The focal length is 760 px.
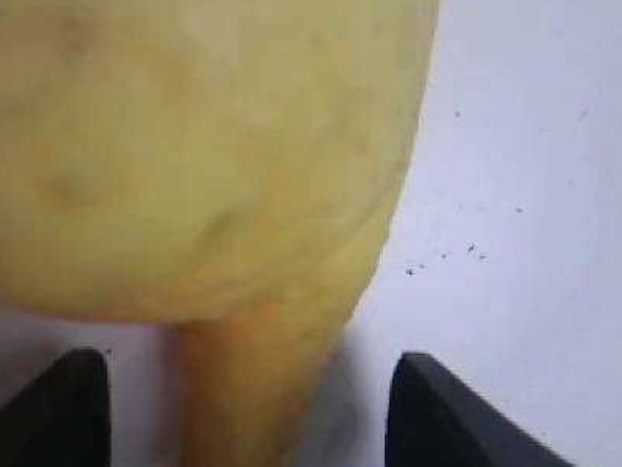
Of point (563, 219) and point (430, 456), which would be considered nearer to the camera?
point (430, 456)

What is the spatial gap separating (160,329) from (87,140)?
0.252ft

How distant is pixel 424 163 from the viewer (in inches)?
5.83

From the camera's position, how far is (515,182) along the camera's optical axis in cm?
15.2

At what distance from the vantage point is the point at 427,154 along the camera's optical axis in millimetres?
148

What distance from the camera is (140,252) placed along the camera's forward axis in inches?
2.70

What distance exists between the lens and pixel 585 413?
153 mm

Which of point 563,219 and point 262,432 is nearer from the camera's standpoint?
point 262,432

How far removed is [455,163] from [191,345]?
0.208 ft

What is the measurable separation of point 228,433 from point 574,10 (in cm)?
10.5

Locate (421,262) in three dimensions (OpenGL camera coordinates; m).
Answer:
(0.021, -0.006, -0.147)

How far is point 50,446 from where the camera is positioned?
87mm

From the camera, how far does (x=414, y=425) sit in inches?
4.20

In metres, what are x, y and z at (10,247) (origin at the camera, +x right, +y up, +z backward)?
(-0.027, -0.001, -0.067)

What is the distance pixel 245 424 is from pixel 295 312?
0.02 meters

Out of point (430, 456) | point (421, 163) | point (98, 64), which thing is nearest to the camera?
point (98, 64)

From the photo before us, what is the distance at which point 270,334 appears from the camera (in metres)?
0.11

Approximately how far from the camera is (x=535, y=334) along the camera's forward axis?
5.97 inches

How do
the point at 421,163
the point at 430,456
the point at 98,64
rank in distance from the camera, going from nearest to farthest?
the point at 98,64
the point at 430,456
the point at 421,163

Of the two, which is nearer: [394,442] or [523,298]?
[394,442]

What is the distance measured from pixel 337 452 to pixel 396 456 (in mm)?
30

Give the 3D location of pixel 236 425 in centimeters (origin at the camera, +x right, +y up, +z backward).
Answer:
(-1.2, -3.0, -11.8)
